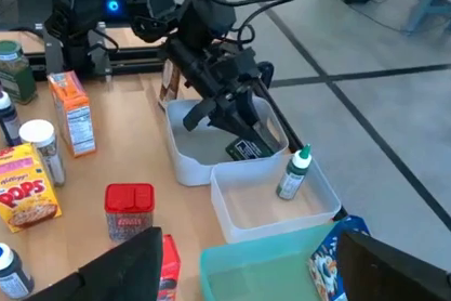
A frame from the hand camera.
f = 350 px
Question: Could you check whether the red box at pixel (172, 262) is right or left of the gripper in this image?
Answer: left

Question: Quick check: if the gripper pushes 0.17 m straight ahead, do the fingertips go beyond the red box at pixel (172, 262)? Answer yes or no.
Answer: No

